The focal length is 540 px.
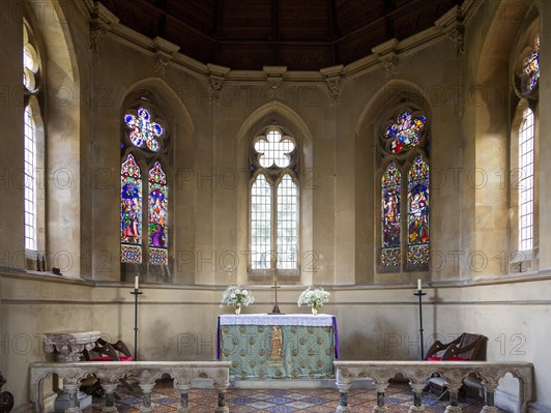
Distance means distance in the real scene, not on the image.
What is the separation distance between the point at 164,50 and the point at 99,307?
5.62 metres

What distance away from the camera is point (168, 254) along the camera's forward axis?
39.4 ft

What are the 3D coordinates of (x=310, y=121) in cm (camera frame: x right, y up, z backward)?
(83, 203, -1282)

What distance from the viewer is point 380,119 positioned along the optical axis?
1249cm

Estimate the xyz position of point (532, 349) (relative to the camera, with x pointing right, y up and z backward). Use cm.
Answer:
(351, -195, -730)

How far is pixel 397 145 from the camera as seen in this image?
478 inches

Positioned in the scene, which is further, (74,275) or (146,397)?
(74,275)

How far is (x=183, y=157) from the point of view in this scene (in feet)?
40.7

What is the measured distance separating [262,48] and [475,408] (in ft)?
30.8

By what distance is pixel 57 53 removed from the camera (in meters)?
9.06

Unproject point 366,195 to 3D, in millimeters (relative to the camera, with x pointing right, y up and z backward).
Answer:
(2095, 263, -12387)

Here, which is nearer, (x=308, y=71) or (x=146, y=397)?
(x=146, y=397)

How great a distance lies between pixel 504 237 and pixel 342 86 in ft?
17.8

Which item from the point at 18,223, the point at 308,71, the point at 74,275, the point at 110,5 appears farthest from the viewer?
the point at 308,71

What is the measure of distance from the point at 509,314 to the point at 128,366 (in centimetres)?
550

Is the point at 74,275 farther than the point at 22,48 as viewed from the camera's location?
Yes

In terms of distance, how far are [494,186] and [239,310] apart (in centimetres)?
537

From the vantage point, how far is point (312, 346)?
9778 millimetres

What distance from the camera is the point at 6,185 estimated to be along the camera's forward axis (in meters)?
6.51

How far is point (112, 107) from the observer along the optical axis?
34.5 feet

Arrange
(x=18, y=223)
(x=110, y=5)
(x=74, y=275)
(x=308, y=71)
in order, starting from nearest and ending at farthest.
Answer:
(x=18, y=223), (x=74, y=275), (x=110, y=5), (x=308, y=71)

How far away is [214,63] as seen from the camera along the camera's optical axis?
13.0 metres

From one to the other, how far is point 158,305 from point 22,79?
5592 mm
